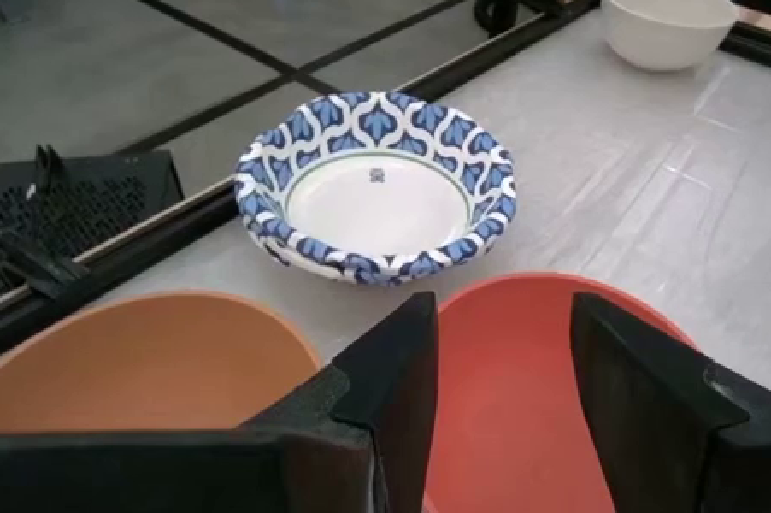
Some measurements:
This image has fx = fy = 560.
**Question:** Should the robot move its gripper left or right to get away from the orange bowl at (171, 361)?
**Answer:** right

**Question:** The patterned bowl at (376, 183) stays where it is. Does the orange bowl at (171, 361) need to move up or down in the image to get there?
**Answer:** up

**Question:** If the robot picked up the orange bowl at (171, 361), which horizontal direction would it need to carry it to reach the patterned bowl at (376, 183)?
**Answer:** right

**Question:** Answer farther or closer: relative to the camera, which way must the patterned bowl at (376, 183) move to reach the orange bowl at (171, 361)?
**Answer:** closer

